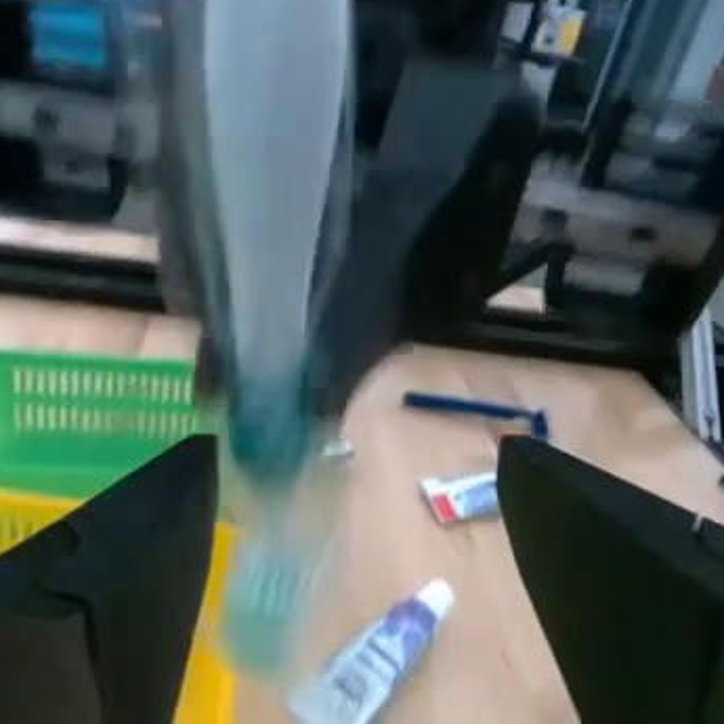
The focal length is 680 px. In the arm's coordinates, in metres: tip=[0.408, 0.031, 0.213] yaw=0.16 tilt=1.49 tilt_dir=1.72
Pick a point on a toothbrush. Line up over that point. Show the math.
Toothbrush: at (257, 244)
Going straight down, the gripper lands at: (364, 470)
Gap right in the image ~ -0.021 m
Gap up in the image ~ -0.012 m, after correcting for the viewing angle (in raw pixels, the point is above the landing spot)
Image right, in the arm's axes = (cos(yaw), sin(yaw)) = (cos(0.16), sin(0.16)) = (0.987, 0.159)
Image up, in the arm's axes = (-sin(yaw), cos(yaw)) = (-0.159, 0.987)
Move = gap right * image right + gap up * image up = -0.021 * (0.987, 0.159) + (-0.012) * (-0.159, 0.987) = (-0.019, -0.015) m
New position = tip + move = (0.408, 0.031) + (-0.019, -0.015) = (0.389, 0.016) m
Length of the move = sqrt((-0.019)**2 + (-0.015)**2) = 0.024 m
Lined up already (within 0.02 m)? 0.024 >= 0.02, so no
